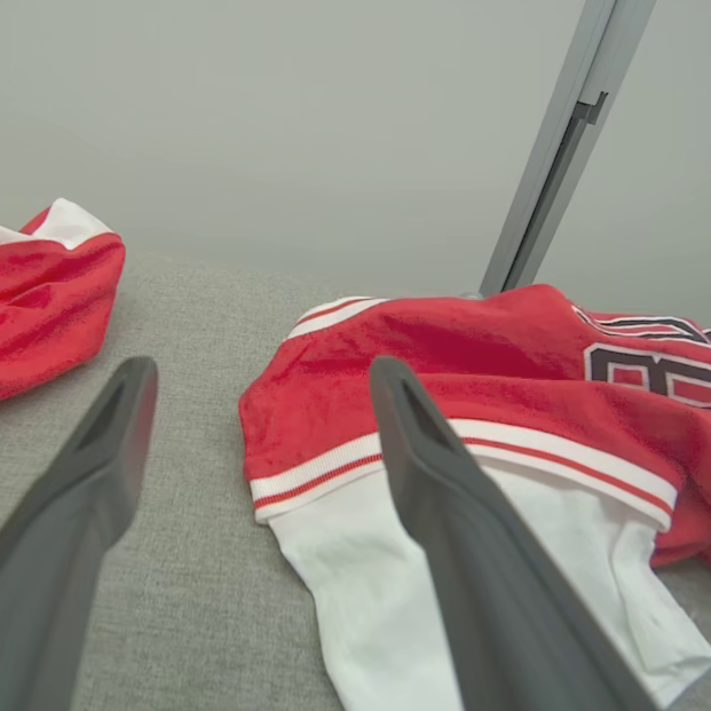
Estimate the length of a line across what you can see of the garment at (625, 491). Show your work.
Physical span ≈ 13.6 cm
Edge pixels: (580, 311), (676, 694)
Apparent span = √((676 - 580)² + (694 - 311)²) = 395 px
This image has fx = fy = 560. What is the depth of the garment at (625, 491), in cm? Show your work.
Distance = focal length × physical span / apparent span = 560 × 13.6 / 395 = 19.3 cm
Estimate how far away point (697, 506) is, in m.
0.205
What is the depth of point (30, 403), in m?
0.253
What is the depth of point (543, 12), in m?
0.582
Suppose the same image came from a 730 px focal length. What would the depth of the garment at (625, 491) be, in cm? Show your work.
Distance = focal length × physical span / apparent span = 730 × 13.6 / 395 = 25.1 cm
